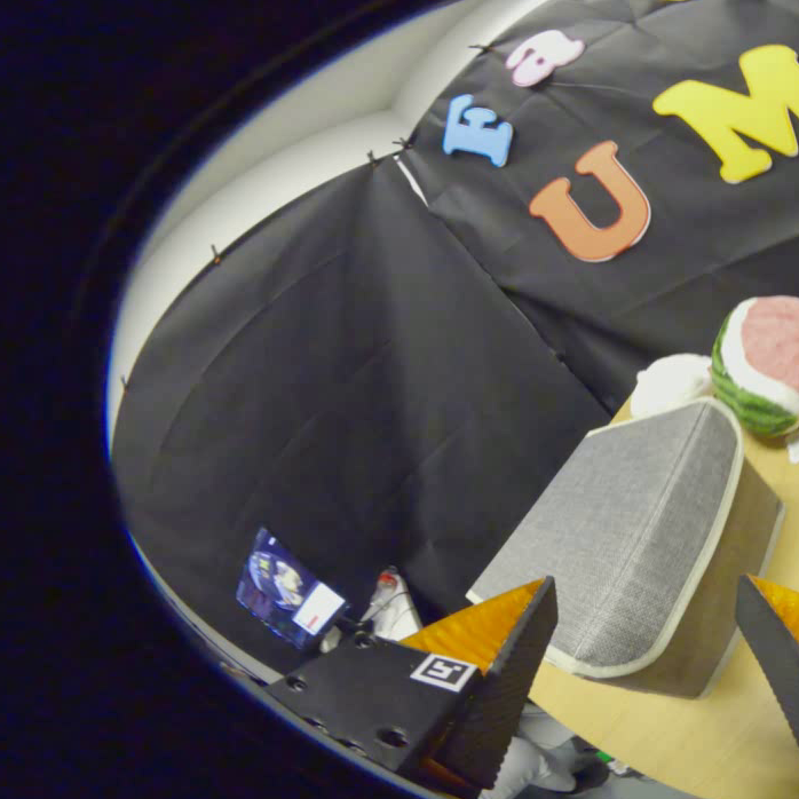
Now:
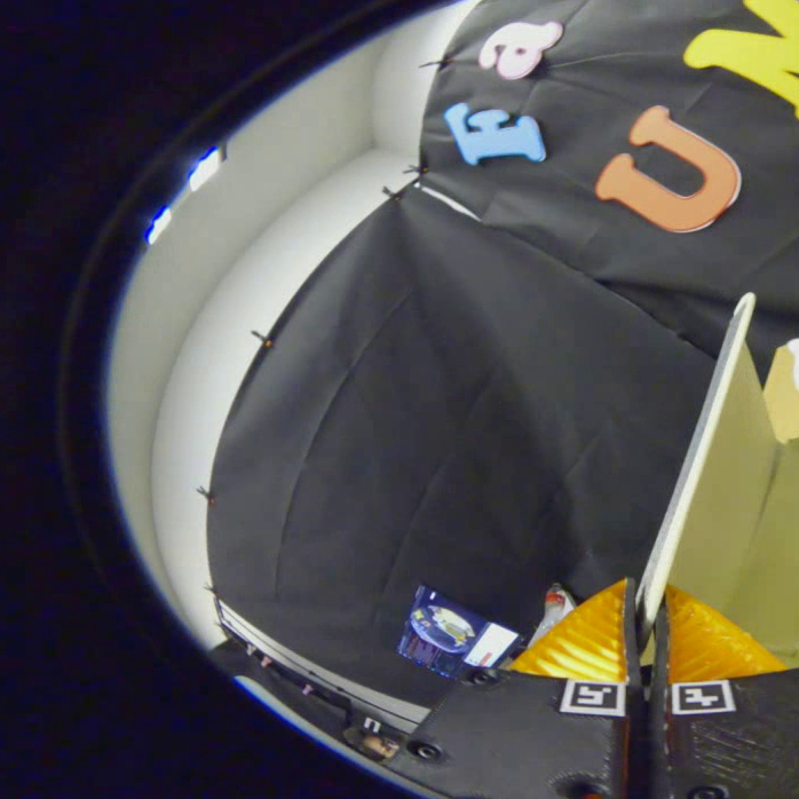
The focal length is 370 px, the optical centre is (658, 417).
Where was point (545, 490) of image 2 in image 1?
[395, 468]
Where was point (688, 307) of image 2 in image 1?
[571, 330]
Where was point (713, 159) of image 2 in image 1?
[634, 200]
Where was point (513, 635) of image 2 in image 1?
[339, 602]
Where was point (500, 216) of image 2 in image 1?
[444, 207]
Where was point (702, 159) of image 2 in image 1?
[625, 198]
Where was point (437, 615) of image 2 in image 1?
[276, 566]
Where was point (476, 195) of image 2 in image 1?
[435, 181]
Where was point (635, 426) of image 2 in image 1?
[489, 427]
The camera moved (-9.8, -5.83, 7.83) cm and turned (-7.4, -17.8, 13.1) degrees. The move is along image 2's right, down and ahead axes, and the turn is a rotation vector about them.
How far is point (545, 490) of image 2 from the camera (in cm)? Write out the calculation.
Same point in image 1: (395, 468)
Lens distortion: too large to triangulate
Estimated depth: about 100.3 cm
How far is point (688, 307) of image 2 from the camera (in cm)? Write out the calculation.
Same point in image 1: (571, 330)
Lens distortion: too large to triangulate
Estimated depth: about 95.7 cm
